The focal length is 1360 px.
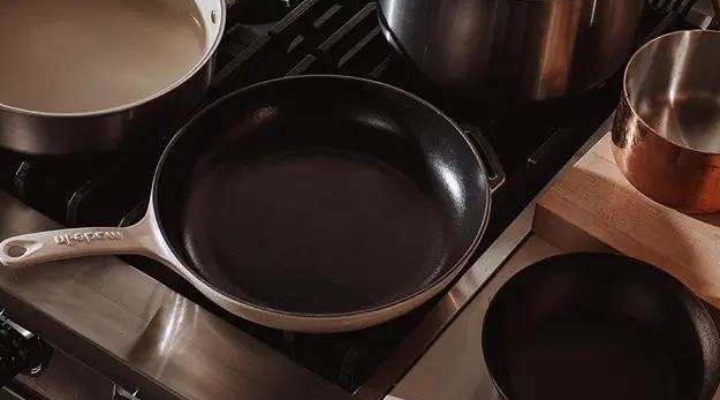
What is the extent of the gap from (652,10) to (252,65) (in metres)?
0.42

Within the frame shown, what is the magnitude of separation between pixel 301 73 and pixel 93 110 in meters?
0.19

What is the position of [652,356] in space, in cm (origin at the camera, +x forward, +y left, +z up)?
(109, -24, -13)

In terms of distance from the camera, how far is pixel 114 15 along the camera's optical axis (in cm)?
129

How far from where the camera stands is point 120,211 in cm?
117

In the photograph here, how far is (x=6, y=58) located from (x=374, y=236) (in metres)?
0.37

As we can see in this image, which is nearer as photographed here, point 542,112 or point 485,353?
point 485,353

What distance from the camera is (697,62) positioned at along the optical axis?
48.5 inches

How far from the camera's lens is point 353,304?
109cm

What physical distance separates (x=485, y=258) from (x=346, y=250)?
120 mm

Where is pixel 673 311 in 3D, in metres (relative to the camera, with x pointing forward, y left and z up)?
(1.09, -0.25, -0.09)

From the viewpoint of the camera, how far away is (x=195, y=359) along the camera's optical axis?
42.0 inches

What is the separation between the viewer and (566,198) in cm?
116

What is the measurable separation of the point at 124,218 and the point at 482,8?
347 millimetres

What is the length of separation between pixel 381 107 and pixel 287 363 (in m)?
0.27

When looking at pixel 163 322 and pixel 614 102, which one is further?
pixel 614 102

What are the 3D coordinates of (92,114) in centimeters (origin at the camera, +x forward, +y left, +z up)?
(112, 22, 7)

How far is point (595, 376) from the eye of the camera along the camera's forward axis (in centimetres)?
108

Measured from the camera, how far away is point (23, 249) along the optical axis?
1.10m

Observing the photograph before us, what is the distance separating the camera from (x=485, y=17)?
3.79 ft
